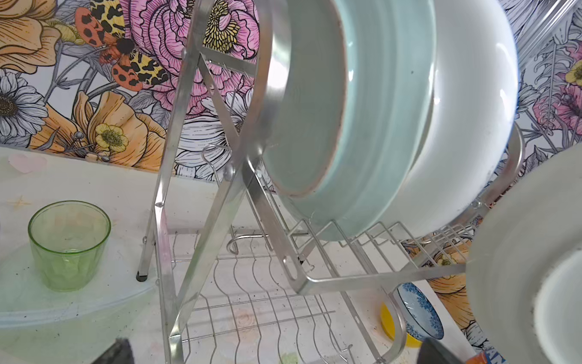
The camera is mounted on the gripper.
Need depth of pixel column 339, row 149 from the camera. 16.1cm
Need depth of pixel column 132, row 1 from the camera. 45.2cm
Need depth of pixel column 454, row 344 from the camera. 66.3cm
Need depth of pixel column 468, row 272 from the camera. 22.5cm
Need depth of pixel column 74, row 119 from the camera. 52.6cm
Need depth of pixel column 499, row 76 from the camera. 17.0cm
